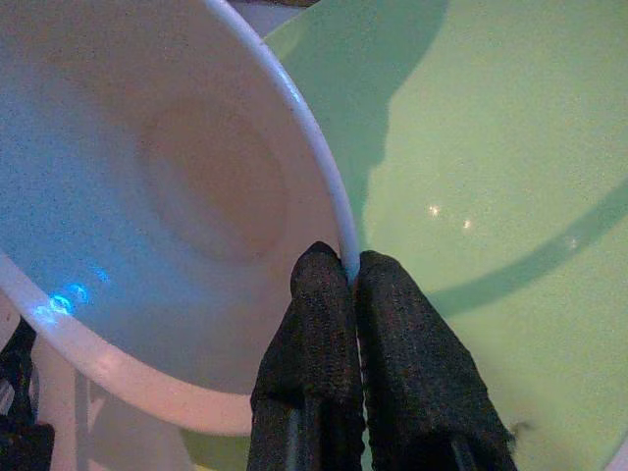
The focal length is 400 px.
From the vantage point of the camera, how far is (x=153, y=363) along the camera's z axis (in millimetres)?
171

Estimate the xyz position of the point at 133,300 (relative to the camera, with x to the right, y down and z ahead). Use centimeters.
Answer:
(-8.3, 2.9, 17.8)

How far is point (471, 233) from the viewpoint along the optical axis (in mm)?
131

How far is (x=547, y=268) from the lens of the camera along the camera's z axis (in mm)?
115

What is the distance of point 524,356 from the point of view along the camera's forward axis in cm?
11.3

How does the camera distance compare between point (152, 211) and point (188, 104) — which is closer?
point (188, 104)

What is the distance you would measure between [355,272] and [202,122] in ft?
0.26

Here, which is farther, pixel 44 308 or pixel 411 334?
pixel 44 308

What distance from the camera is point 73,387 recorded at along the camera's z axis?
294mm

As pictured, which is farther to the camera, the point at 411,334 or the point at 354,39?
the point at 354,39

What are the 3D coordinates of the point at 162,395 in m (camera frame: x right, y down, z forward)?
(-0.064, 0.065, 0.162)

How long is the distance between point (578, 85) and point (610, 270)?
5.8cm

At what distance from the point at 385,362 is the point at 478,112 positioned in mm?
107

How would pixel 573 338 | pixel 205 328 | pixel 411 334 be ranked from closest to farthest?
pixel 411 334 < pixel 573 338 < pixel 205 328

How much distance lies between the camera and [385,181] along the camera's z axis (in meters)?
0.15

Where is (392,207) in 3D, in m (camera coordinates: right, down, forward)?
(0.028, -0.011, 0.151)

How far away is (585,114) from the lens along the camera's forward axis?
120 millimetres

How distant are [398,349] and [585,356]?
7.5 centimetres

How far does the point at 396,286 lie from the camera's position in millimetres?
75

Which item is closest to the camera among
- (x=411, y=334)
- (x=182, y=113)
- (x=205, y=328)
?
(x=411, y=334)

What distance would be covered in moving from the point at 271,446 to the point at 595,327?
3.79 inches

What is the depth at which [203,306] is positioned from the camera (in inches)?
6.67

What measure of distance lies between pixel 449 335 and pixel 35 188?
0.17 metres
